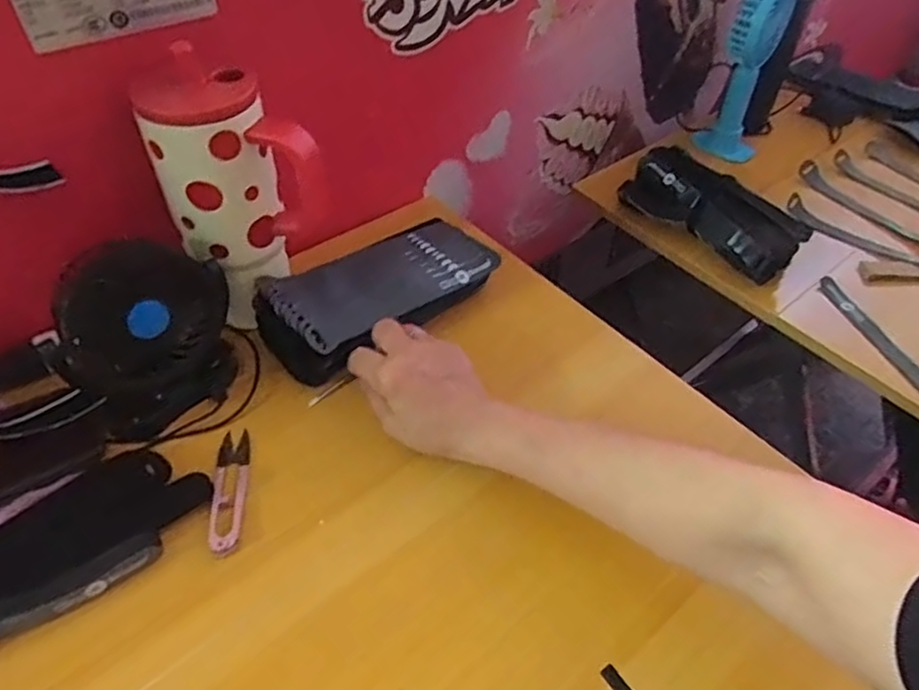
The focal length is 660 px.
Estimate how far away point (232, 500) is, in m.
0.473
